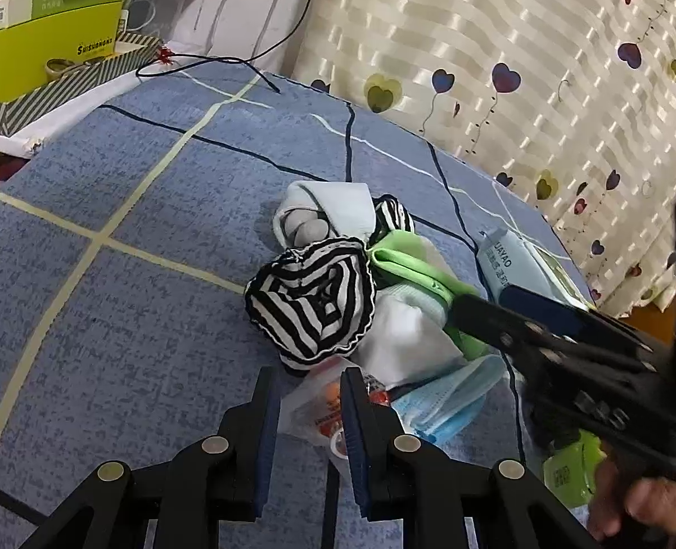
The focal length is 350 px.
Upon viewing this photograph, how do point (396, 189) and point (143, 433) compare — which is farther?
point (396, 189)

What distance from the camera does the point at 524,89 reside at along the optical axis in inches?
19.73

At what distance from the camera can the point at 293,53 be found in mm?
492

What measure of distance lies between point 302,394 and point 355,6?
0.536m

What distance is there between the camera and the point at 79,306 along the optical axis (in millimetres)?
131

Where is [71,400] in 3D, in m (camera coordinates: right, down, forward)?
(-0.108, 0.051, 0.104)

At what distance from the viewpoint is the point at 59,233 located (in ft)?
0.483

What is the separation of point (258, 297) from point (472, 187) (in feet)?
1.420

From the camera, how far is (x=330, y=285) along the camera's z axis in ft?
0.555

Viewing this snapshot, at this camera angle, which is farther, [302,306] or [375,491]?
[302,306]

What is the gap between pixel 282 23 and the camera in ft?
1.625

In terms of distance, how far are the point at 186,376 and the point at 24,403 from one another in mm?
77

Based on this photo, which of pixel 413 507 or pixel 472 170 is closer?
pixel 413 507

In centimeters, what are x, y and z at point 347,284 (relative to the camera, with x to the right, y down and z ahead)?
(0.5, 0.5, 17.2)

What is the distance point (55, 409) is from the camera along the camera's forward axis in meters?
0.098

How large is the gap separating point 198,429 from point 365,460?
3.37 inches

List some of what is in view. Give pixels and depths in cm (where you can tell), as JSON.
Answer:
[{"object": "blue checked bench", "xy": [94, 307], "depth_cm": 13.5}, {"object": "small clear packet", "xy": [318, 410]}]

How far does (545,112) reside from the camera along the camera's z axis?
0.525m
